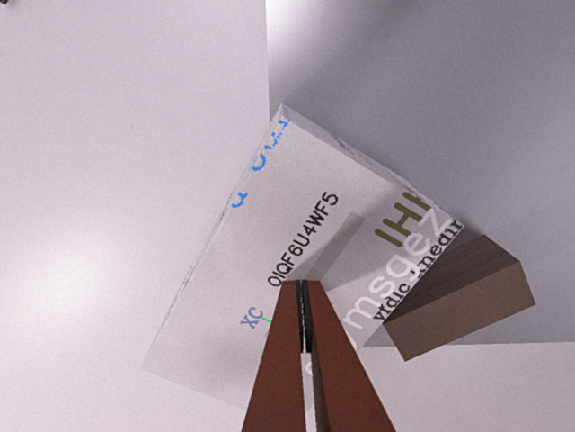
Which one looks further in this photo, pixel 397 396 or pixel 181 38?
pixel 397 396

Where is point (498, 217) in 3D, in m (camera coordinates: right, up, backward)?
(0.132, -0.001, -0.211)

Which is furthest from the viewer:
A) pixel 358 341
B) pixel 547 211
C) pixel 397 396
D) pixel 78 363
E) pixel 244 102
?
pixel 397 396

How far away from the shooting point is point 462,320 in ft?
0.646

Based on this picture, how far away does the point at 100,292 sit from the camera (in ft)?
0.738

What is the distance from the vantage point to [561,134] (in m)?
0.192

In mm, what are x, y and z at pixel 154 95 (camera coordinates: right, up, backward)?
(-71, 64, -180)

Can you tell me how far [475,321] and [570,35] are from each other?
16.0 cm

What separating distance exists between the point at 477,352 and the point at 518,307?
0.077 metres

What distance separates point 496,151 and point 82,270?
0.871 ft

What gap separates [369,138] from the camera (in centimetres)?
19.0

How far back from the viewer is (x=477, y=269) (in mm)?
194

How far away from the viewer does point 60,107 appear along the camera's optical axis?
0.595 feet

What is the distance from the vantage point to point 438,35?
0.172 metres

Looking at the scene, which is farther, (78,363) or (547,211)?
(78,363)

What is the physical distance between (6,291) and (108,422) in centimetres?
13.2

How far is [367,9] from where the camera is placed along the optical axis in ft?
0.548
